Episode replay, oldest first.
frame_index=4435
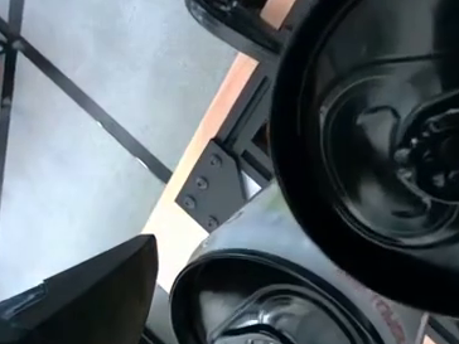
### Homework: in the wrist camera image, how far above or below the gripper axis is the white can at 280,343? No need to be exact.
Down 1 centimeter.

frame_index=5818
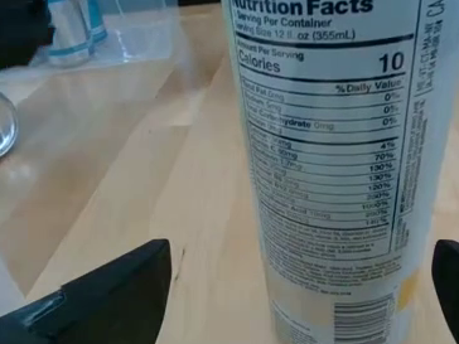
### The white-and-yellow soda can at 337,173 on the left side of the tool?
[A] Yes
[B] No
B

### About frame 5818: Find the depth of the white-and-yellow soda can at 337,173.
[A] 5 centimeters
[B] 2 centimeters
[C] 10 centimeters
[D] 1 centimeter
C

